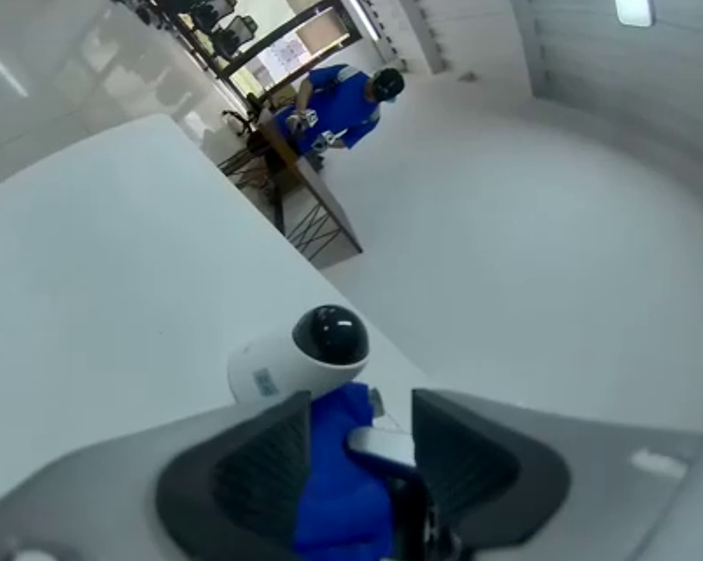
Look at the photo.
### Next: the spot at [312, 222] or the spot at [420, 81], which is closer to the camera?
spot at [312, 222]

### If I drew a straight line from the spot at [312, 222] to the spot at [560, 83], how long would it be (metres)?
2.45

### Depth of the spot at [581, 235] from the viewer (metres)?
1.01

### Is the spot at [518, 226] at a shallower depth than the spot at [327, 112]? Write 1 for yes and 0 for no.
1

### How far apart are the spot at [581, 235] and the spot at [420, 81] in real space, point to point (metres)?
3.35

